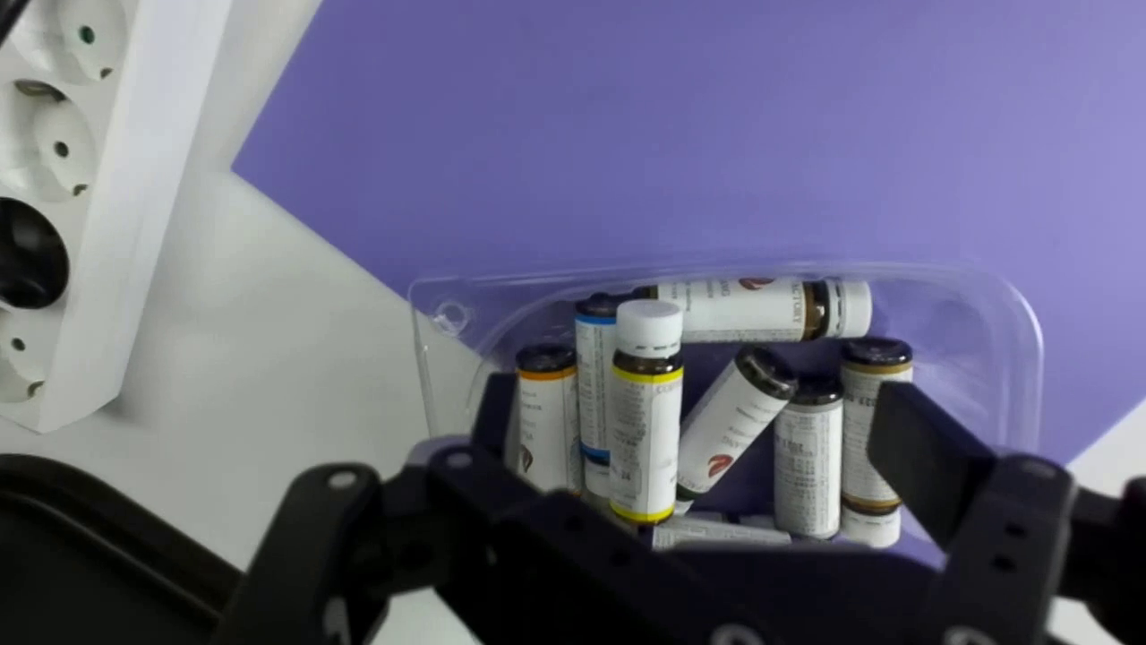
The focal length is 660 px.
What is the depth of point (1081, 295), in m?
0.237
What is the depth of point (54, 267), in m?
0.227
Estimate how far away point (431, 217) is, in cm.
25.1
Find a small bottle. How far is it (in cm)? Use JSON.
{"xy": [646, 356], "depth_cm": 21.2}
